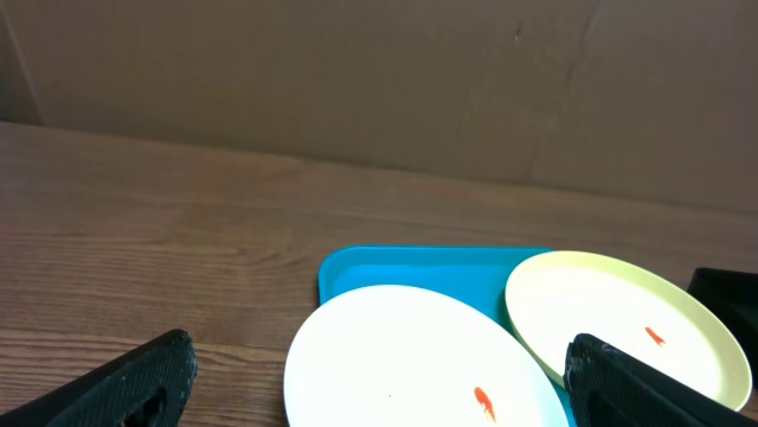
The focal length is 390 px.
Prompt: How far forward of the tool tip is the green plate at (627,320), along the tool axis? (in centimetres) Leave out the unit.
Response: 20.1

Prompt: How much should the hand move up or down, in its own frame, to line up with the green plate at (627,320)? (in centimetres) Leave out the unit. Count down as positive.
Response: +16.9

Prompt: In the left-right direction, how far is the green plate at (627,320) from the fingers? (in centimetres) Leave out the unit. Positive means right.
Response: +22.7

